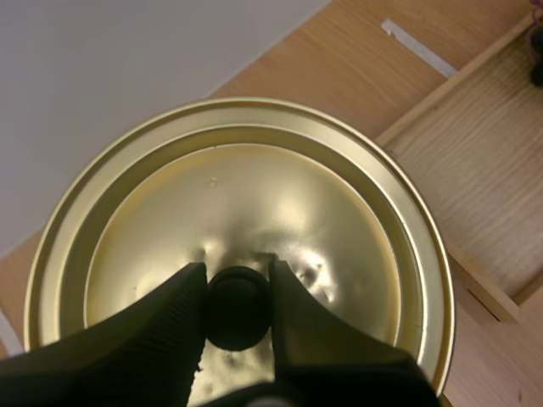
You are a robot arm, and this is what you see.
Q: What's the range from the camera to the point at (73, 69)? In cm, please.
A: 34.6
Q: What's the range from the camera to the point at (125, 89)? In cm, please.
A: 32.8
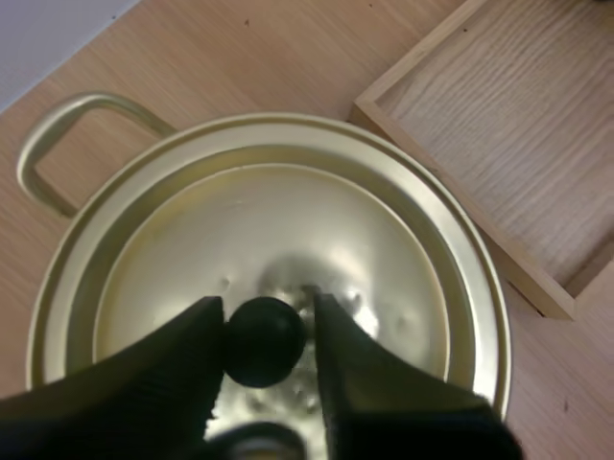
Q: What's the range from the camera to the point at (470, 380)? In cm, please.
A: 13.4
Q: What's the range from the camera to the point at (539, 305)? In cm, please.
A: 20.4
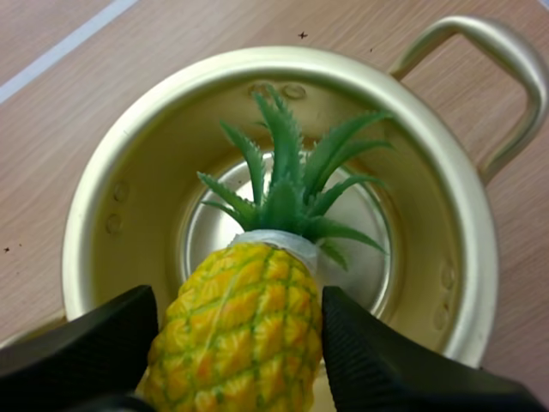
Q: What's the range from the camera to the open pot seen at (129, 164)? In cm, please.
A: 15.0
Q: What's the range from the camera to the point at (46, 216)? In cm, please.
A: 22.5
